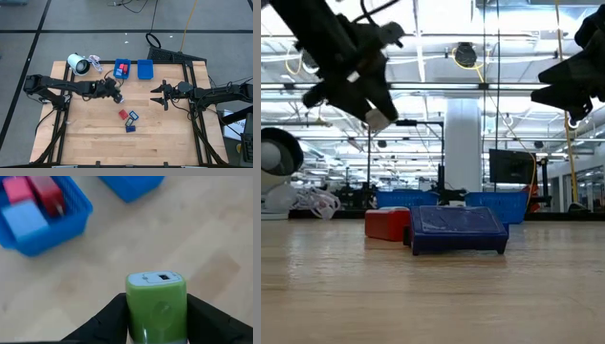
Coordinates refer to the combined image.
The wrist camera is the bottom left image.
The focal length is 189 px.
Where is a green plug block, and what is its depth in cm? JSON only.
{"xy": [156, 312], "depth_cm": 8.5}
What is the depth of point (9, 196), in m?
0.253
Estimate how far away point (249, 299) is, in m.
0.288
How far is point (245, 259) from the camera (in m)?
0.319
